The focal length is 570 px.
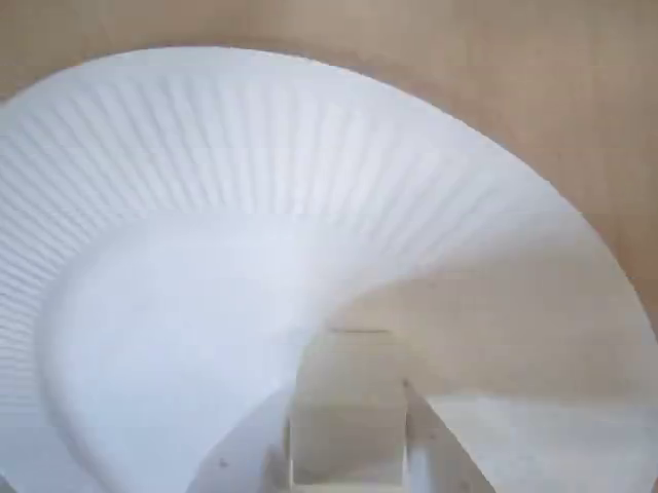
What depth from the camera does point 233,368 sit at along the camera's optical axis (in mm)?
126

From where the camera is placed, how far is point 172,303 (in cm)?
12.0

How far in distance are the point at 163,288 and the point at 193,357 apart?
0.74 inches

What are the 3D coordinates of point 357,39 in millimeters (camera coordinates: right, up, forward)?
(-2, 38, 100)

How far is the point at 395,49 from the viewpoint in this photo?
101mm

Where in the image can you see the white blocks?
(346, 412)

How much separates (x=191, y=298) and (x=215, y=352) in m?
0.01

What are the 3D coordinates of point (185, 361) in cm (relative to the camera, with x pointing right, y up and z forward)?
(-4.4, -2.8, 12.5)

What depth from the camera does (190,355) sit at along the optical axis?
125 millimetres

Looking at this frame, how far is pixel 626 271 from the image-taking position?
115 mm

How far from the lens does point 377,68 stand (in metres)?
0.10

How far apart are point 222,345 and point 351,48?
7.1 centimetres

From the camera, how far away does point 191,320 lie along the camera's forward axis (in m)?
0.12

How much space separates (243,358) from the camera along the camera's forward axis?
12.5cm
